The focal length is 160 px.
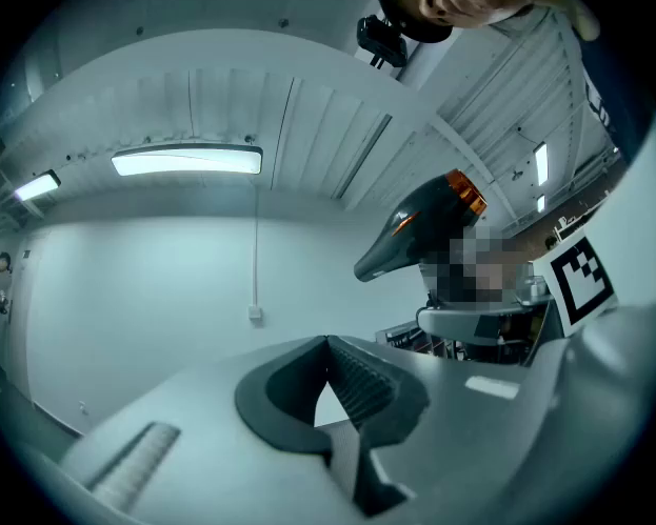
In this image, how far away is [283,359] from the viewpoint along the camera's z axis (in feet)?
0.240

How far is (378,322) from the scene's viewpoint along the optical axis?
1403 millimetres

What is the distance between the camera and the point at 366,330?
1.330 m

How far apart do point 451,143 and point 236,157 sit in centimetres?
230.9

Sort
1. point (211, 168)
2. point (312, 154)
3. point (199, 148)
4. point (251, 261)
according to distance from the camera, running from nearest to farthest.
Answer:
point (199, 148) → point (211, 168) → point (251, 261) → point (312, 154)

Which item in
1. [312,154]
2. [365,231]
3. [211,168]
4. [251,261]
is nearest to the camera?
[211,168]

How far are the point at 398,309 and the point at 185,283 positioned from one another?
1923mm

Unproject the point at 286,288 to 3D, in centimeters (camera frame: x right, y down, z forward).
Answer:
(-32.8, 21.1, 123.8)

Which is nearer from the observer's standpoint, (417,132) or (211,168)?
(211,168)

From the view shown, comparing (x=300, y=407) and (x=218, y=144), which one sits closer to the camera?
(x=300, y=407)

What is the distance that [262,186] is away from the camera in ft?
5.118

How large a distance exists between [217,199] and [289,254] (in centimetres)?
91.2

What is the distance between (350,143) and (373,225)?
38.81 inches

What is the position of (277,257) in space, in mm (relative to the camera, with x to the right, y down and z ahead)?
(-429, -44, 1313)

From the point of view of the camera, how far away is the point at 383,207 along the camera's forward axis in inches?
86.33

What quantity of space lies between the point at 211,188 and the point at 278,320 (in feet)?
4.765

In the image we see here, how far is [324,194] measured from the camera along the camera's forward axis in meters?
1.852

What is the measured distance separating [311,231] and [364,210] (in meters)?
0.871

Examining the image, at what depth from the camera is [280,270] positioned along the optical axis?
1.276 metres

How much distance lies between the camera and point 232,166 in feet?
2.905

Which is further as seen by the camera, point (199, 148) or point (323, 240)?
point (323, 240)

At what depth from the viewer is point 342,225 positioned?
1.732 meters

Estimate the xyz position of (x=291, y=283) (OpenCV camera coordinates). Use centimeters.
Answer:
(-29.9, 17.1, 126.6)
